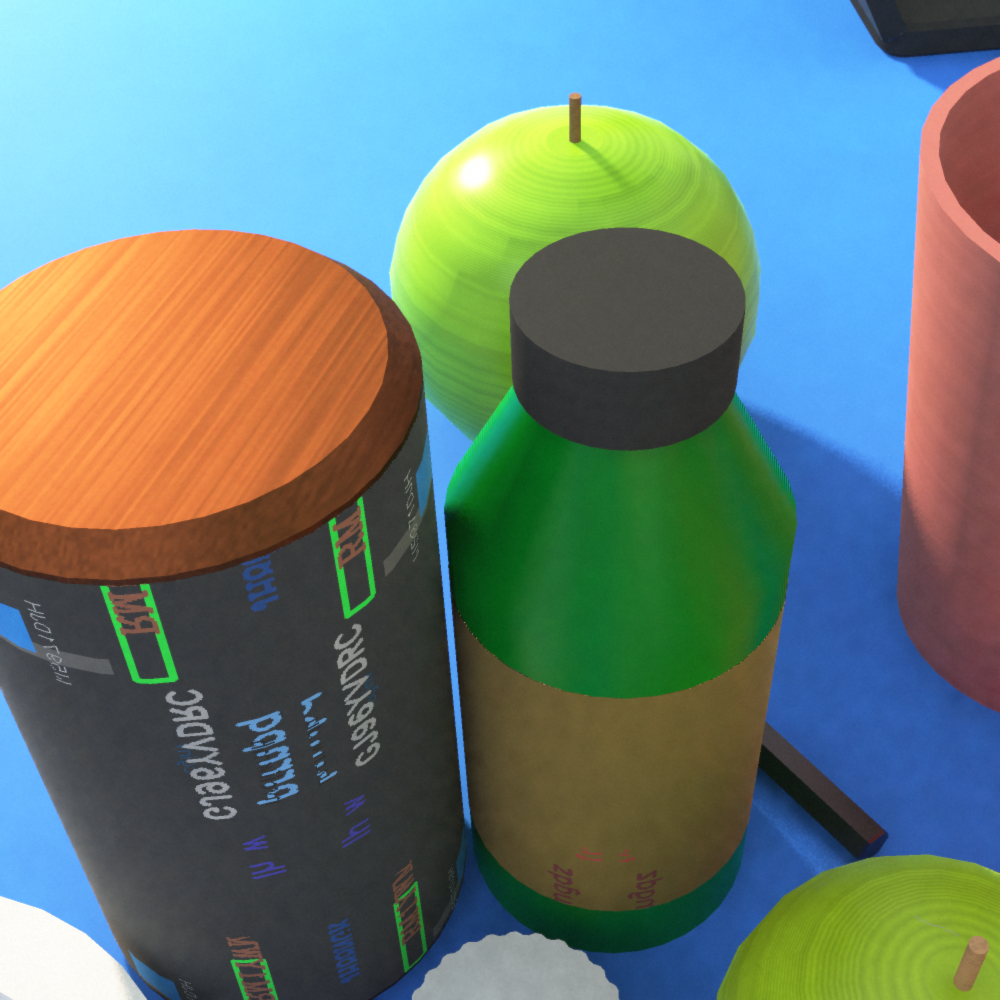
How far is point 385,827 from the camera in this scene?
0.710ft

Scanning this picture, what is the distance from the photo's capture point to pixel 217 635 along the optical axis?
0.560ft

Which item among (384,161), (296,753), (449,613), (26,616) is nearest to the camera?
(26,616)

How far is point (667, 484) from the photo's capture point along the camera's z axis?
187mm

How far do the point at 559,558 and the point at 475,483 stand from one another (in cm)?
1.9

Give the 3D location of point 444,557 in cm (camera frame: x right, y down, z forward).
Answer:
(-1.2, 1.3, 32.2)

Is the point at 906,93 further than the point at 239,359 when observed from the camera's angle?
Yes

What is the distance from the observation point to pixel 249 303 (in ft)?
0.623

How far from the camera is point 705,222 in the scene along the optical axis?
296mm

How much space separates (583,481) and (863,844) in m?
0.112

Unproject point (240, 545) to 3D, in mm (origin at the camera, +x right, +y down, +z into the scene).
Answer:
(-29, 5, 164)

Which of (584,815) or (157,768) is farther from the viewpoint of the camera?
(584,815)

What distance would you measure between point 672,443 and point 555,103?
29.9cm

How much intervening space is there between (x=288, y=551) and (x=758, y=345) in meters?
0.228

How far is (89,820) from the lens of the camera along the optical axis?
0.206 m

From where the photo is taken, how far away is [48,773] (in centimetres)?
20.5

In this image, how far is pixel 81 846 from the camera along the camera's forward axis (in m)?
0.219
